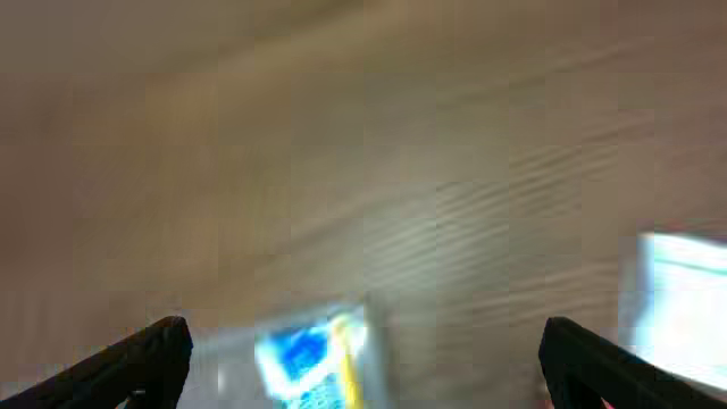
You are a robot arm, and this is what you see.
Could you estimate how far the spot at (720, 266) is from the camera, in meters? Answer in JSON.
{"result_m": 0.321}

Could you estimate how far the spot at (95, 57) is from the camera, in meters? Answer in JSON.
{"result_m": 0.469}

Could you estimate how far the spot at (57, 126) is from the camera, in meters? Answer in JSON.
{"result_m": 0.487}

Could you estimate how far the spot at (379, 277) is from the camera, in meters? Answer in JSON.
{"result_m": 0.371}

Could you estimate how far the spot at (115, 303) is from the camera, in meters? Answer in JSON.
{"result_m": 0.412}

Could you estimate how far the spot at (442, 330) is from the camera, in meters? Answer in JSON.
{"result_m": 0.349}

